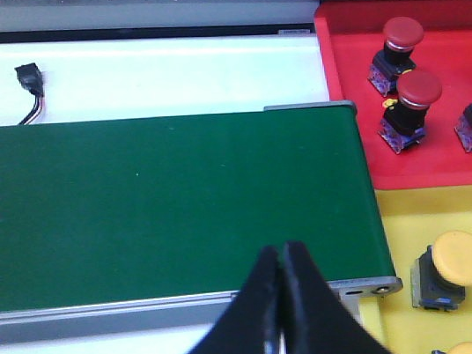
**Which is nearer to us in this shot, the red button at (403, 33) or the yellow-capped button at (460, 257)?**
yellow-capped button

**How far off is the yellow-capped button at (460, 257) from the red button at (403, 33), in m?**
0.22

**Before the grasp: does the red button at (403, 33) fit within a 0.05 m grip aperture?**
Yep.

